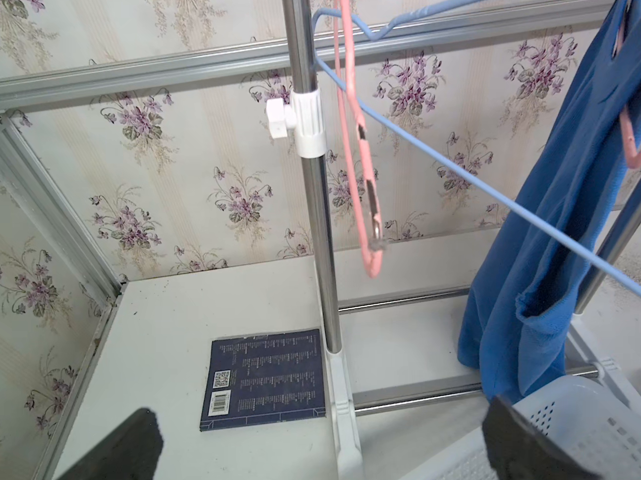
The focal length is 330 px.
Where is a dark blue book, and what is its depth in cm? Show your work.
Location: (264, 378)
Edges: (255, 336), (264, 423)
Apparent size = √((264 − 255)² + (423 − 336)²) = 87 px
Real size ≈ 12.9 cm
Depth = focal length × real size / apparent size = 330 × 12.9 / 87 = 48.9 cm
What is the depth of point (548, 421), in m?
0.394
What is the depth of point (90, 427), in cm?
50.0
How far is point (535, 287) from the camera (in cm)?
27.0
